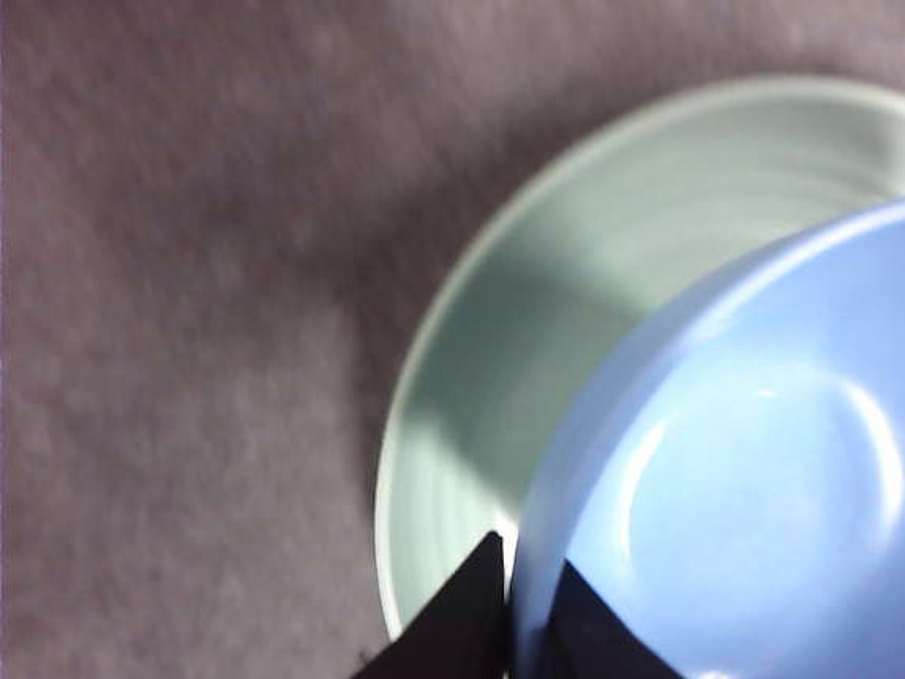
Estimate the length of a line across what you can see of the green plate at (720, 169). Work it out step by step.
Actual size ~ 15.0 cm
Edges: (379, 473), (889, 92)
Size in pixels = sqrt((889 - 379)**2 + (473 - 92)**2) = 637 px
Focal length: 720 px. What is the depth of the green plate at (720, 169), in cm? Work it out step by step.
Distance from the camera = focal length * actual size / size in pixels = 720 * 15.0 / 637 = 17.0 cm
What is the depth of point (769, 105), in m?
0.168
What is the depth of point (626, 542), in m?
0.157
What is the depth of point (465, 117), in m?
0.180
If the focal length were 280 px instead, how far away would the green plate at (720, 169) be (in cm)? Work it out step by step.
Distance from the camera = focal length * actual size / size in pixels = 280 * 15.0 / 637 = 6.6 cm
